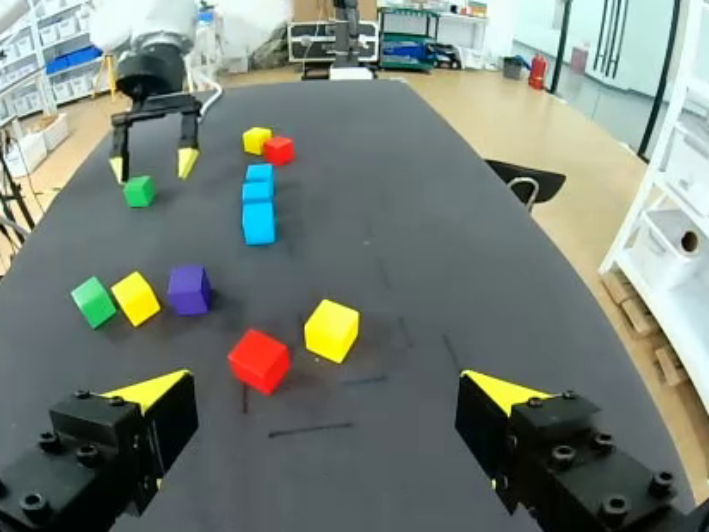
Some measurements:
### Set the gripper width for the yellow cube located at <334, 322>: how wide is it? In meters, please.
Approx. 0.036 meters.

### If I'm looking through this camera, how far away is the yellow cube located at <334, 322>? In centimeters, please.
Approx. 25.9 centimeters.

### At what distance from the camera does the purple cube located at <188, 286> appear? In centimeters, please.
Approx. 28.2 centimeters.

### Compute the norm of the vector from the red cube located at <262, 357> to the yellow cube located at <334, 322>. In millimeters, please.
Approx. 58 millimeters.

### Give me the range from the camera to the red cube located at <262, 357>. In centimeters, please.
Approx. 23.6 centimeters.

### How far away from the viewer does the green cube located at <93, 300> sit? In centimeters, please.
Approx. 26.7 centimeters.

